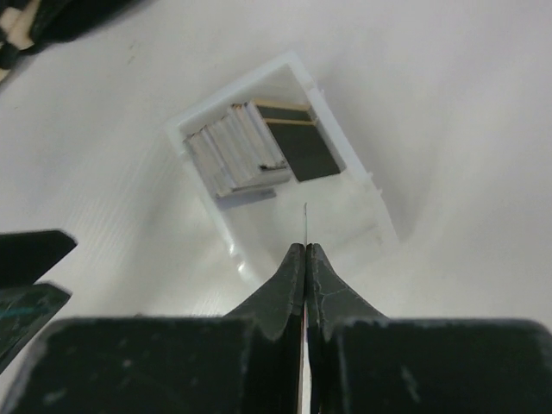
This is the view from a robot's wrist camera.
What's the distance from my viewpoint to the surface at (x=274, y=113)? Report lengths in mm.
approximately 303 millimetres
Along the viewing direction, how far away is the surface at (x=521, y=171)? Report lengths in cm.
approximately 32.2 centimetres
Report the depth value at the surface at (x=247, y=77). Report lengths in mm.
approximately 360 millimetres
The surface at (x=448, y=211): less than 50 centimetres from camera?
yes
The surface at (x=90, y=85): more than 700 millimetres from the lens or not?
no
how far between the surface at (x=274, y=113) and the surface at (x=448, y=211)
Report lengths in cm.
approximately 18.1 centimetres
